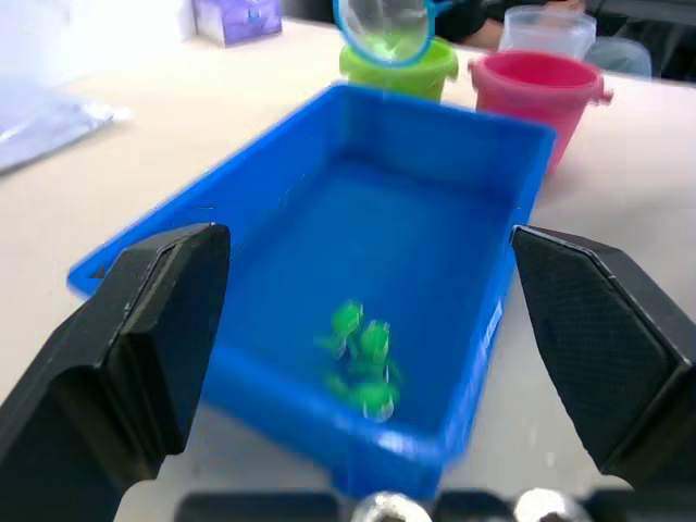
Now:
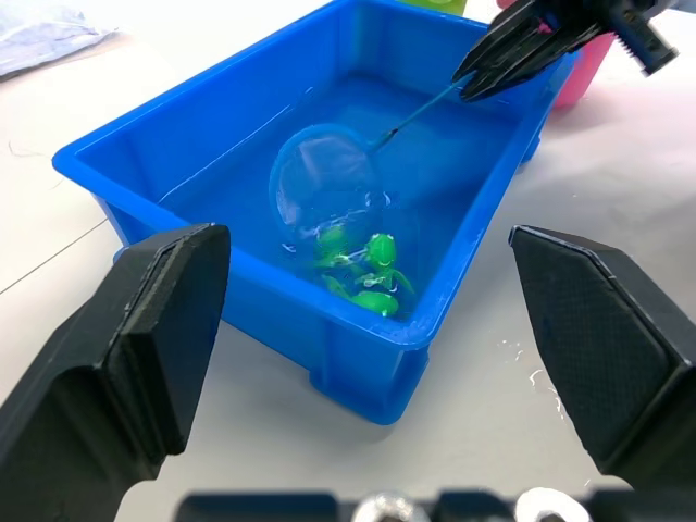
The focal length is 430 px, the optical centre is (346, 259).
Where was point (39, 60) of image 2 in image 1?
[36, 152]
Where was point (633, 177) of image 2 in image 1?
hidden
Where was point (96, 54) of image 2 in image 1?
[90, 143]
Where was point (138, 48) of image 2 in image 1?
[130, 136]
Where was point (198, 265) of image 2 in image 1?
on the gripper
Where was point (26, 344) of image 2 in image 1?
out of view
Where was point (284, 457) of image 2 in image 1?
out of view
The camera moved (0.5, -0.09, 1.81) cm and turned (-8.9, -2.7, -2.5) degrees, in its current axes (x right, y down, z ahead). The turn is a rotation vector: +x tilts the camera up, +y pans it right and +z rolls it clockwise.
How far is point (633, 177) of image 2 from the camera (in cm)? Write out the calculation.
Match in image 1: hidden, so can't triangulate
Depth ≈ 32.5 cm
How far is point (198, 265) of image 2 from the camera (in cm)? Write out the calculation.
Match in image 1: it moves with the camera, so can't triangulate
Depth ≈ 7.4 cm
